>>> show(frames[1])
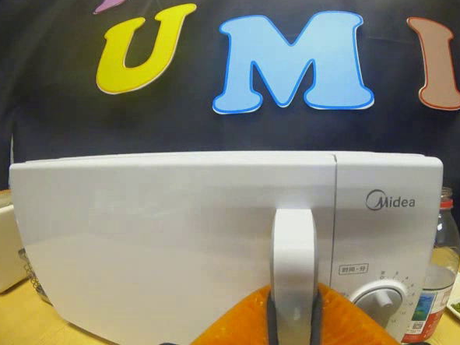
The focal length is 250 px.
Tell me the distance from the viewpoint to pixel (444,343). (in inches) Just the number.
5.7
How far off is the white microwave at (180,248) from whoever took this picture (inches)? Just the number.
6.0
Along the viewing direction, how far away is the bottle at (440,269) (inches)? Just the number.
5.7
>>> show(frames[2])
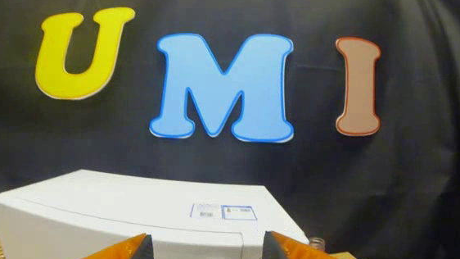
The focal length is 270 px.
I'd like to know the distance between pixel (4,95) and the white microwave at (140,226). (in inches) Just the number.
27.4
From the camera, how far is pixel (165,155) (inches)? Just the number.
24.1
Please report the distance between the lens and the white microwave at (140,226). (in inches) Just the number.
10.3
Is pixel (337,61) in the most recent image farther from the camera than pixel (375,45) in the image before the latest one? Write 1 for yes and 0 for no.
1
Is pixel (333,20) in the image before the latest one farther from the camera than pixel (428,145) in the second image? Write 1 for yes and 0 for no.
0
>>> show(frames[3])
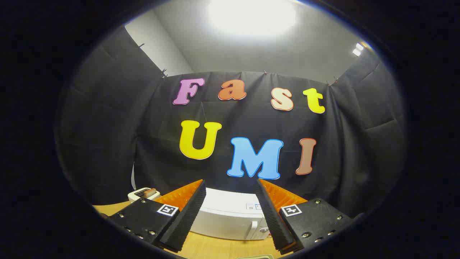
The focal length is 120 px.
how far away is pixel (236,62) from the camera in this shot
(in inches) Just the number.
72.9
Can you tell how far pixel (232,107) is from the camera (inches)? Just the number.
32.6
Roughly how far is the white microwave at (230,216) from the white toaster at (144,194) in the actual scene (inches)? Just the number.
19.2
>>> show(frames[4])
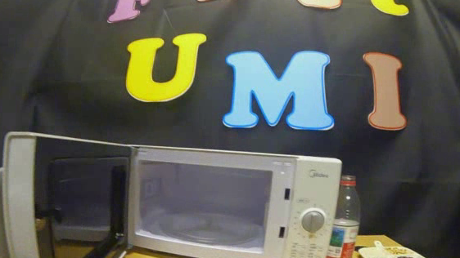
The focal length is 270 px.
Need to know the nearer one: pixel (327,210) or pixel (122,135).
pixel (327,210)
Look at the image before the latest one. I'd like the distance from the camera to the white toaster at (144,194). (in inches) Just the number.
16.4
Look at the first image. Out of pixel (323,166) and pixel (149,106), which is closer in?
pixel (323,166)
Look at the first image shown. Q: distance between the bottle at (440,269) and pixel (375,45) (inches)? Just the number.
21.0
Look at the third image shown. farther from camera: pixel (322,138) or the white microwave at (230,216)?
pixel (322,138)
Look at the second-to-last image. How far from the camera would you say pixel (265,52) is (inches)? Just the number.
59.3
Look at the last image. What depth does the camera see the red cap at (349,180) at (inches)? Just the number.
17.4
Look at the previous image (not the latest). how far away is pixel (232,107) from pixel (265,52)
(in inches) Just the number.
64.5
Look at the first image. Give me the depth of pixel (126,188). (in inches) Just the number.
6.2
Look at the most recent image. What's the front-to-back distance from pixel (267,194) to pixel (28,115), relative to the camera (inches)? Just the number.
16.8
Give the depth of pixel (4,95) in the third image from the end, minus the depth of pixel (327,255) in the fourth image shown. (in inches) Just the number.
6.7
